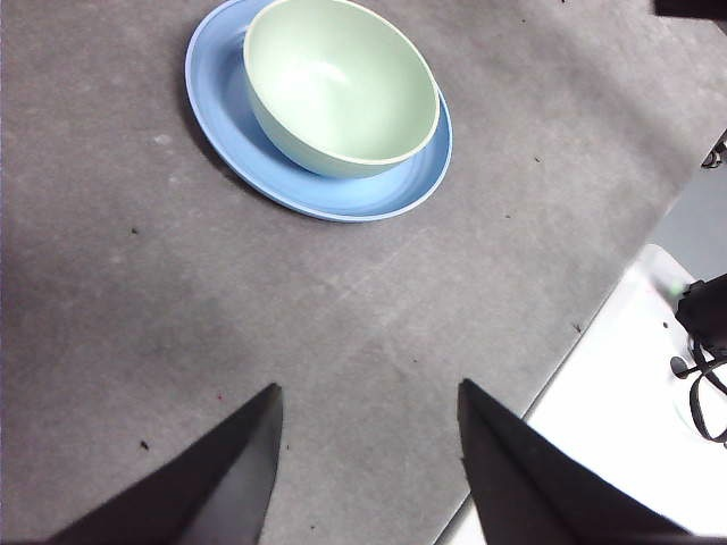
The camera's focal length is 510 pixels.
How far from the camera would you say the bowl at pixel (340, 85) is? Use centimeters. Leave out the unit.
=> 41.1
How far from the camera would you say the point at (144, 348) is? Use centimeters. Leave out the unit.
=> 28.2
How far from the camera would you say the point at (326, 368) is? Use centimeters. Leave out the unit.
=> 31.8
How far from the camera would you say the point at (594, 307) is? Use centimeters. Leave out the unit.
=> 42.9
